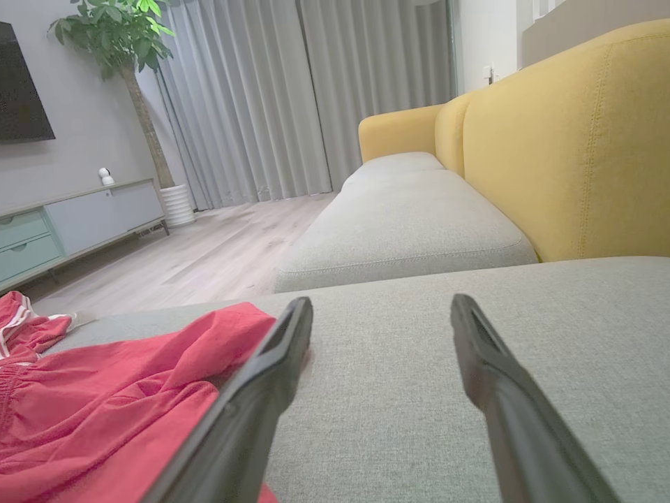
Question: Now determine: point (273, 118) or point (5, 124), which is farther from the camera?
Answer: point (273, 118)

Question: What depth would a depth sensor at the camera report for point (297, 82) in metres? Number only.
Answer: 3.73

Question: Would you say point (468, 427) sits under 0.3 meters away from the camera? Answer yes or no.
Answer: Yes

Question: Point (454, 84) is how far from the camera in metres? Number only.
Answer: 3.45

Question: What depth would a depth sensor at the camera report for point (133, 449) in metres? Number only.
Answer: 0.24

